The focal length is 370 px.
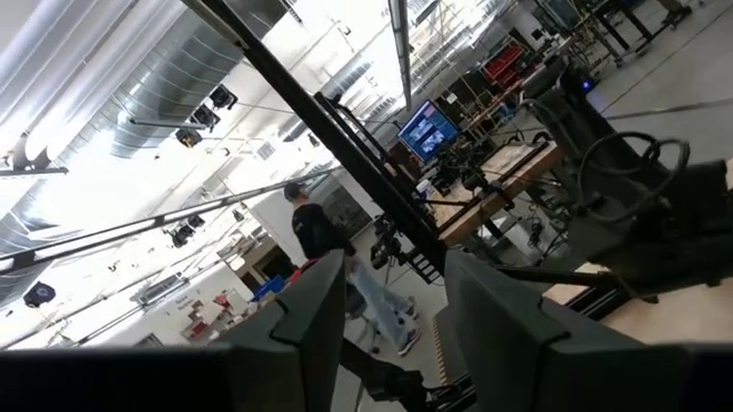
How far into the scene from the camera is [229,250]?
5.088 m

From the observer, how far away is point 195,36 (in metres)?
2.302

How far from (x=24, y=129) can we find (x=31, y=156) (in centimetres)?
19.9

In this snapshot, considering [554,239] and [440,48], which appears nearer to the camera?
[554,239]

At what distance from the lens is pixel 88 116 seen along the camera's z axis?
2.059 m

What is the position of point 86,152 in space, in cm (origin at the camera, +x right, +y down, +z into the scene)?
(-181.3, -32.6, 240.0)

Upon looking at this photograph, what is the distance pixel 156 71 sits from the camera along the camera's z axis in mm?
2318

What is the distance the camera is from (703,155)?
2.341 metres

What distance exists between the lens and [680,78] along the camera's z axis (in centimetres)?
352.5

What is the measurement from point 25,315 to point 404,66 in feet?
16.921

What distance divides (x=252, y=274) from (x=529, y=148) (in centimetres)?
413.1

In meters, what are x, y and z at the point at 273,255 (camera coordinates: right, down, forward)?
(-1.270, 0.733, 5.153)

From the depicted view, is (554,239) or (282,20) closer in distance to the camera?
(554,239)

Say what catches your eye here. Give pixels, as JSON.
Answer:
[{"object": "person", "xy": [309, 229]}]

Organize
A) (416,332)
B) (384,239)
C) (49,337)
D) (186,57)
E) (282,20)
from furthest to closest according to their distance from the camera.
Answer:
(49,337), (416,332), (282,20), (186,57), (384,239)

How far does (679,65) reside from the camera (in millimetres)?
3806

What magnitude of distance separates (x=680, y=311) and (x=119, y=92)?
2.730 meters

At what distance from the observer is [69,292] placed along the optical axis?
14.221 ft
